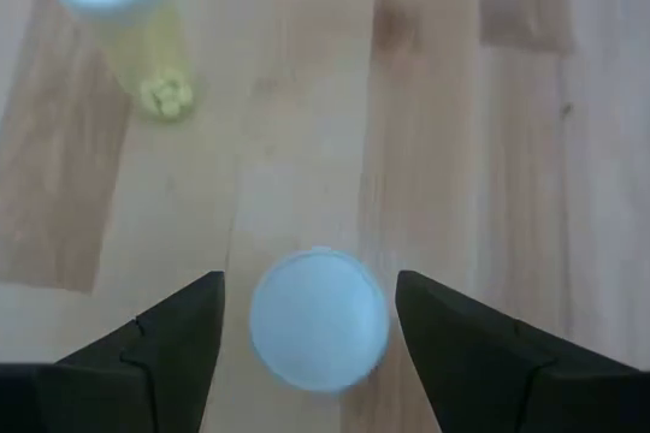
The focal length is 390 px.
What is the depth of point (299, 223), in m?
0.14
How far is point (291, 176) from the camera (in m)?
0.15
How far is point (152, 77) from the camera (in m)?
0.13
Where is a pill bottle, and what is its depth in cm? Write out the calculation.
Position in the image: (320, 324)
Endpoints: (276, 266), (365, 376)
Size in the image = √((365 − 276)² + (376 − 266)²) = 141 px
Real size ≈ 2.7 cm
Distance = focal length × real size ÷ size in the image = 390 × 2.7 ÷ 141 = 7.5 cm
